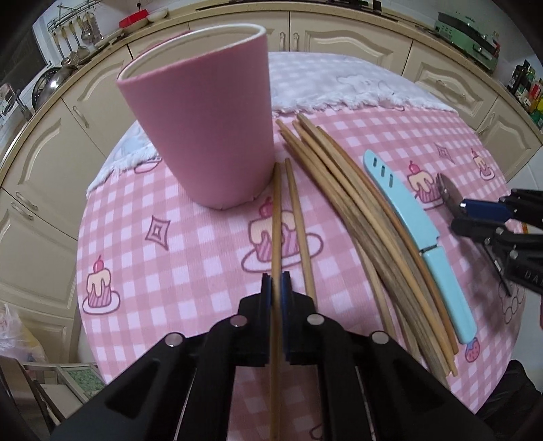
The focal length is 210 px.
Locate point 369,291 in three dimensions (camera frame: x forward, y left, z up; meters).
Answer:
(0.123, -0.063, -0.043)

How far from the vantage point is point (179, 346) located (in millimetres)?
61

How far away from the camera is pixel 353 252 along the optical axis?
0.135m

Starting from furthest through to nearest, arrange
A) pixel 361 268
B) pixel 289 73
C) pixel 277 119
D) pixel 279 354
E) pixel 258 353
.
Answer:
pixel 289 73 → pixel 277 119 → pixel 361 268 → pixel 279 354 → pixel 258 353

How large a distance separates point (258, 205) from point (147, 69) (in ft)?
0.408

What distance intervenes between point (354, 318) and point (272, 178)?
0.118 metres

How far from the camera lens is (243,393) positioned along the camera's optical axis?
0.324 feet

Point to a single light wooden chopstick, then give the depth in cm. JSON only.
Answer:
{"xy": [276, 217], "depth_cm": 14.4}

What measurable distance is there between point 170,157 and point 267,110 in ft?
0.203

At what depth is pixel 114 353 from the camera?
10.4 centimetres

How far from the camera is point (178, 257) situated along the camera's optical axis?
0.449 ft

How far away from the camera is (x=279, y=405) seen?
9.4cm

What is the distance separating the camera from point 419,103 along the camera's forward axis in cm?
21.0

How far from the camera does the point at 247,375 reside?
0.342 feet

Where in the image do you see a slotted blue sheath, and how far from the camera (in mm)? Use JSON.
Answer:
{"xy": [410, 217], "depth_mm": 137}

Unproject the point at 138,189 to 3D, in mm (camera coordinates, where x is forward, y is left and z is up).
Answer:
(163, 126, 35)

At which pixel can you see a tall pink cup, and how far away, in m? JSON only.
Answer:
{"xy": [207, 129], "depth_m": 0.087}

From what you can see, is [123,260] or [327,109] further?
[327,109]

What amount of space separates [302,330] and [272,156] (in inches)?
4.62

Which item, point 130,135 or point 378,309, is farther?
point 130,135
